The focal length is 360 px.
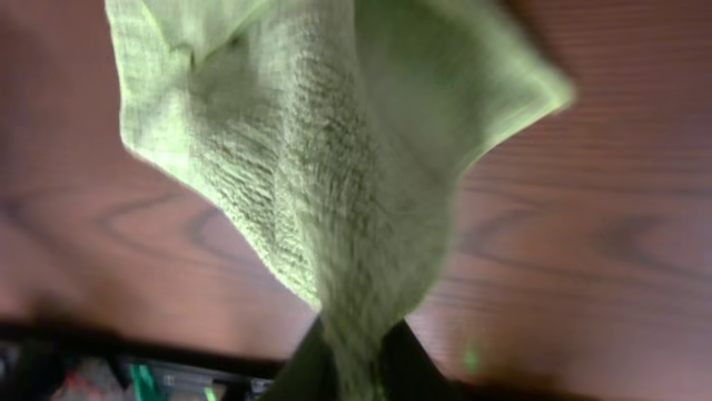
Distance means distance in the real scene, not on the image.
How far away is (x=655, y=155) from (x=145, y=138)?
0.336 m

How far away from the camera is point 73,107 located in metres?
0.282

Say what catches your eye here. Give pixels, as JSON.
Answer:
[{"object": "cloth", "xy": [324, 146]}]

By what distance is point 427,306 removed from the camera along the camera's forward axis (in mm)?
305

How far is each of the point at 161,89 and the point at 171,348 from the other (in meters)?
0.313

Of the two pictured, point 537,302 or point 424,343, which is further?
point 424,343

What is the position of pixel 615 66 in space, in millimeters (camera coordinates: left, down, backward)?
(-144, -73, -195)

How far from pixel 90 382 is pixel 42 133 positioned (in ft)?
0.991

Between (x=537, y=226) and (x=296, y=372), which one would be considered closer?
(x=296, y=372)

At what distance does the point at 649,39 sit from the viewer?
7.35 inches

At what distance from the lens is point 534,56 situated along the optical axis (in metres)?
0.201

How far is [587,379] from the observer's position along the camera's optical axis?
1.005ft

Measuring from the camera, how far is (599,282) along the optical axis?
0.856 ft

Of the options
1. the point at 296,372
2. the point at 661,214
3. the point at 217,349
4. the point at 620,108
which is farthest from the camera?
the point at 217,349

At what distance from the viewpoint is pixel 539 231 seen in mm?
251

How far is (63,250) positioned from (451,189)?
15.37 inches

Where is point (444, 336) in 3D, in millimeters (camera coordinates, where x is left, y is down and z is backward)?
(-81, 122, -318)

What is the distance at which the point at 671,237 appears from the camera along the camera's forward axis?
23.4 centimetres
